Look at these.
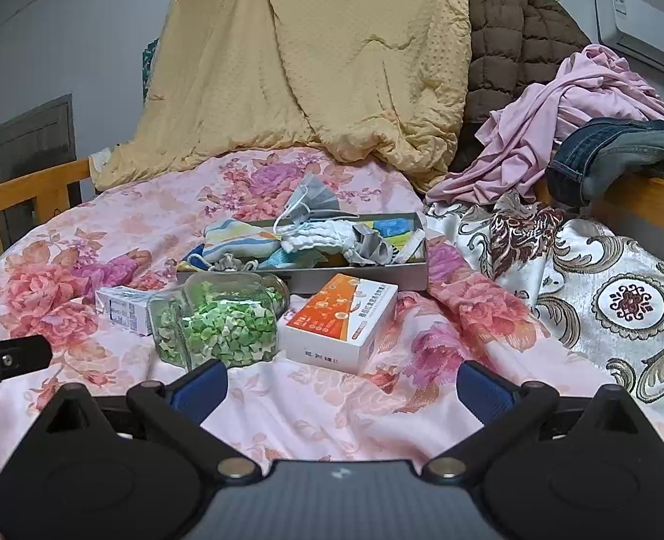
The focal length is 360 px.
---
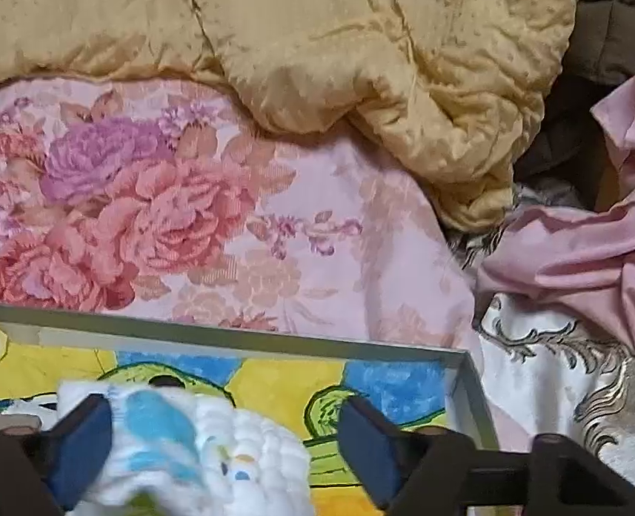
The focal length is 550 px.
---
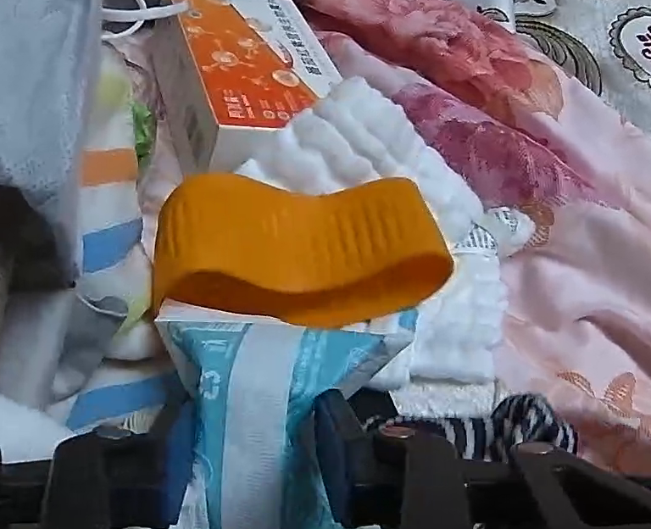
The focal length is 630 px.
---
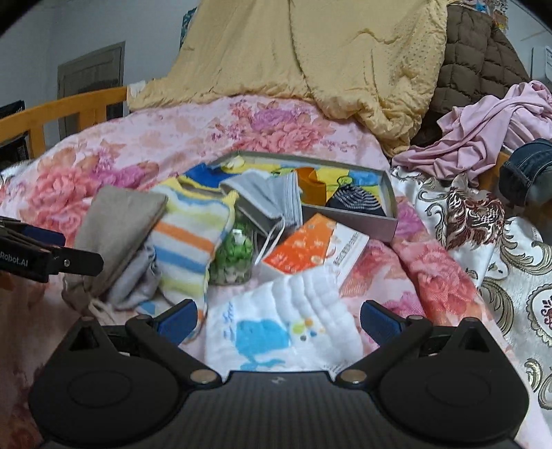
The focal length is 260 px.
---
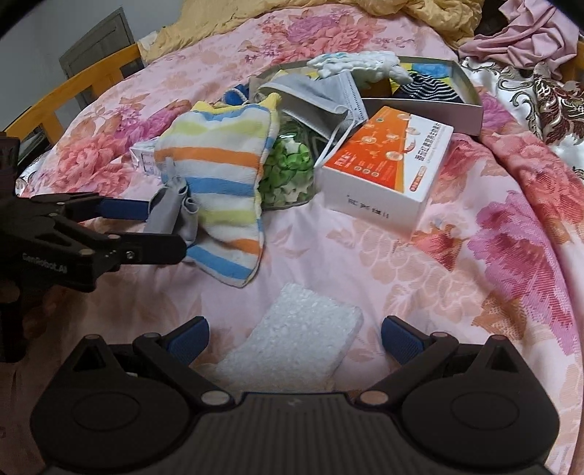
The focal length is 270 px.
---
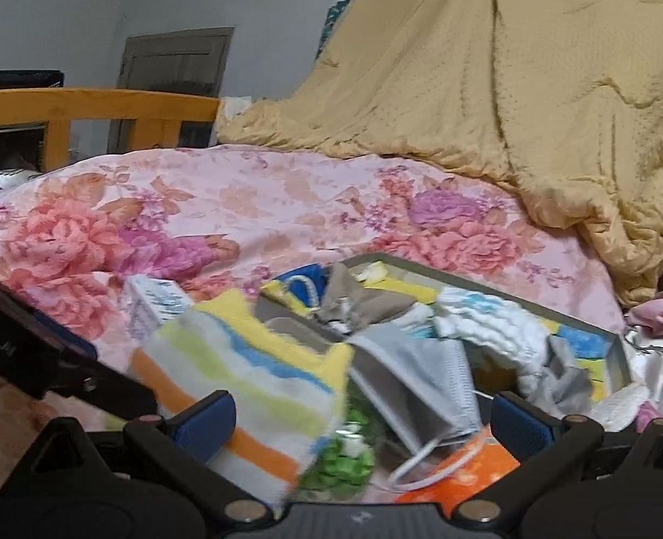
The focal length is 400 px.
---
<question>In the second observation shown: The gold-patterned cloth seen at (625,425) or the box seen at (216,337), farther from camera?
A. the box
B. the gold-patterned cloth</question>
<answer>A. the box</answer>
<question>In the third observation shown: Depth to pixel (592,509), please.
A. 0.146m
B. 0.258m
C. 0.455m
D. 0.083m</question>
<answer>D. 0.083m</answer>
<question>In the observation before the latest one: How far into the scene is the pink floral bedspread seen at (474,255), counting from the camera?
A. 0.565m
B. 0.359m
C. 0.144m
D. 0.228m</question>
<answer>C. 0.144m</answer>
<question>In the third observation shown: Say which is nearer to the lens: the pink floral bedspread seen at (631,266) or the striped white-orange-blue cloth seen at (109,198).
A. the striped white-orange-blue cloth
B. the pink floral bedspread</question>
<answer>A. the striped white-orange-blue cloth</answer>
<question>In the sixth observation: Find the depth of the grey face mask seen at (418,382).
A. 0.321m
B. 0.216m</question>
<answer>B. 0.216m</answer>
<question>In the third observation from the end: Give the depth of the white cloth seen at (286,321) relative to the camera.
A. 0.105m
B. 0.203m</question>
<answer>B. 0.203m</answer>
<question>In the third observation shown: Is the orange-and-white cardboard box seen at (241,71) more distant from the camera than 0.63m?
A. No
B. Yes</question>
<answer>A. No</answer>
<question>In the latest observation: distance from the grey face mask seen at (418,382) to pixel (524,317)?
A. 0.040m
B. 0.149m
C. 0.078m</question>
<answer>B. 0.149m</answer>
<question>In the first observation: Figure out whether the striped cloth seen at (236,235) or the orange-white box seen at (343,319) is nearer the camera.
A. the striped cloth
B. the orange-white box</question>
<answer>B. the orange-white box</answer>
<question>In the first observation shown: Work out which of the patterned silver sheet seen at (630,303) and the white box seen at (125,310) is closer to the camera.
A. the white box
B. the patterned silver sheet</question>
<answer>B. the patterned silver sheet</answer>
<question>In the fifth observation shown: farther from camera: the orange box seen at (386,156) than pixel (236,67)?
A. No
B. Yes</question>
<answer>A. No</answer>
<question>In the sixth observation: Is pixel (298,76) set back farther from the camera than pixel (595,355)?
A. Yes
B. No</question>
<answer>A. Yes</answer>
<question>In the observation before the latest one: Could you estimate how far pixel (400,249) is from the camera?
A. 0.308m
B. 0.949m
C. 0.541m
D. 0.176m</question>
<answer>D. 0.176m</answer>
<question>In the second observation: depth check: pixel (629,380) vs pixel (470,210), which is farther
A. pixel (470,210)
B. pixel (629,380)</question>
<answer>A. pixel (470,210)</answer>
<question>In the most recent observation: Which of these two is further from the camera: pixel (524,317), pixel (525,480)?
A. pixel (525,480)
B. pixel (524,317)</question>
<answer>B. pixel (524,317)</answer>
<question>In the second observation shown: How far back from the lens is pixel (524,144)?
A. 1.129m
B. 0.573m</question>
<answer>B. 0.573m</answer>
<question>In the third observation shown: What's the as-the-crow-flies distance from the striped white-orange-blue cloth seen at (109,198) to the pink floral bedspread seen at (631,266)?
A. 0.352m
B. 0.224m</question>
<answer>B. 0.224m</answer>
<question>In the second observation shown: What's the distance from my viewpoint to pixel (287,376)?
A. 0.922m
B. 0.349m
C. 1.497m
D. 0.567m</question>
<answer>B. 0.349m</answer>
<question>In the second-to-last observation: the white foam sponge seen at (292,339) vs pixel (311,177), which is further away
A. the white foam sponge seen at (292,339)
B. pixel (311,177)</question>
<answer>B. pixel (311,177)</answer>
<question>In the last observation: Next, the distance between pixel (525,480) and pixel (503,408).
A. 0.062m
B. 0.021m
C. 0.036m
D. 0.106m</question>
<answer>A. 0.062m</answer>
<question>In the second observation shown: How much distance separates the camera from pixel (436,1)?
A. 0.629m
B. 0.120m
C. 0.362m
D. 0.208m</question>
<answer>A. 0.629m</answer>
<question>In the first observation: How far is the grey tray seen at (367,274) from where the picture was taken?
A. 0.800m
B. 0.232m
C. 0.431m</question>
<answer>C. 0.431m</answer>
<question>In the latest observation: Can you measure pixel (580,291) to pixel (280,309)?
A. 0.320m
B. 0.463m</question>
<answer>B. 0.463m</answer>
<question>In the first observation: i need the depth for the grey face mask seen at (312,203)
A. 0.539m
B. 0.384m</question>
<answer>A. 0.539m</answer>
